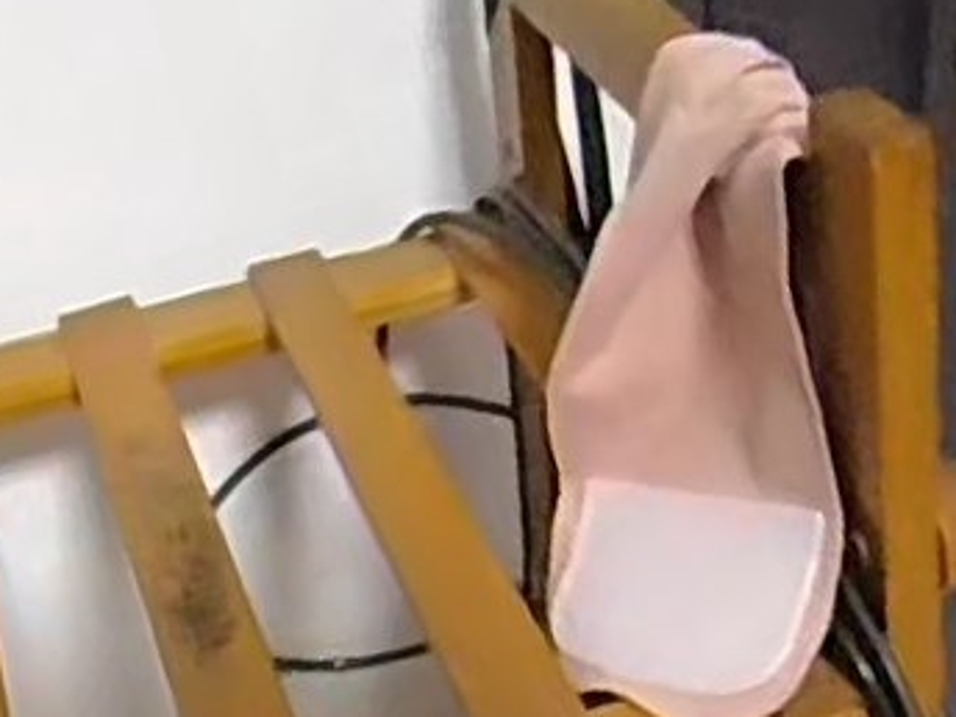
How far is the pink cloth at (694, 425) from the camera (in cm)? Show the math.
Edges: (685, 33), (698, 716)
True size ~ 13.3 cm
Size in pixels = sqrt((698 - 685)**2 + (716 - 33)**2) = 683 px
Focal length ~ 1680 px
Depth = focal length * true size / size in pixels = 1680 * 13.3 / 683 = 32.7 cm
